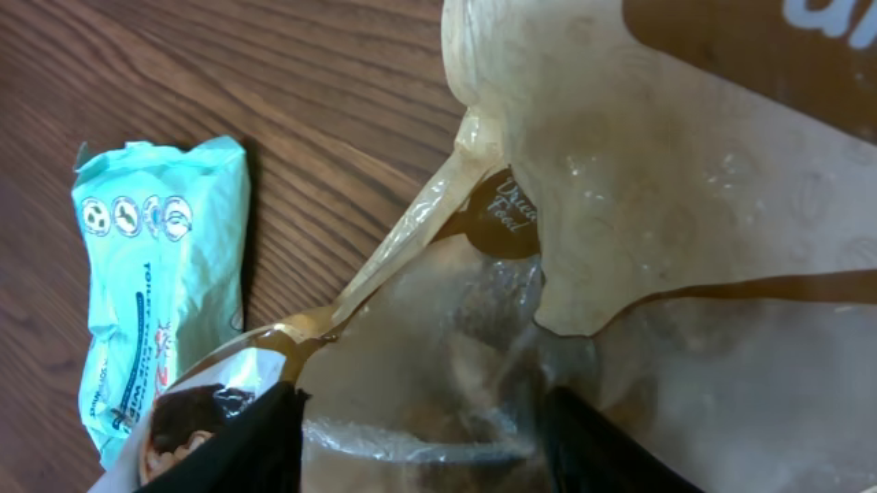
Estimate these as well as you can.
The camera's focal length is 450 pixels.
Q: In order to align with the teal packet at <159, 196>, should the arm translate left or right?
A: left
Q: How far ahead of the fingertips is the teal packet at <159, 196>, measured along the gripper's pointing direction? Answer in m.
A: ~0.068 m
Q: In this camera frame, is the teal packet at <159, 196> above or below where the gripper is pointing, i.e. should it move up or down?
A: up
